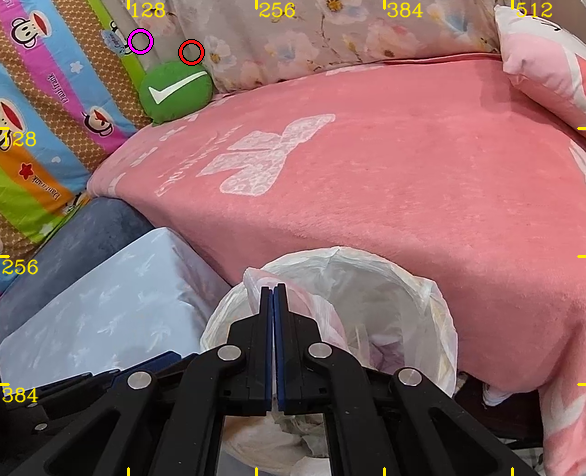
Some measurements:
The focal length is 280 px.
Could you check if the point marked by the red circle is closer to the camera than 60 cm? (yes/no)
No
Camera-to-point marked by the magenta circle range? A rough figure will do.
About 95 cm
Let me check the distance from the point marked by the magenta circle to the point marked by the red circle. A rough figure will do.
About 27 cm
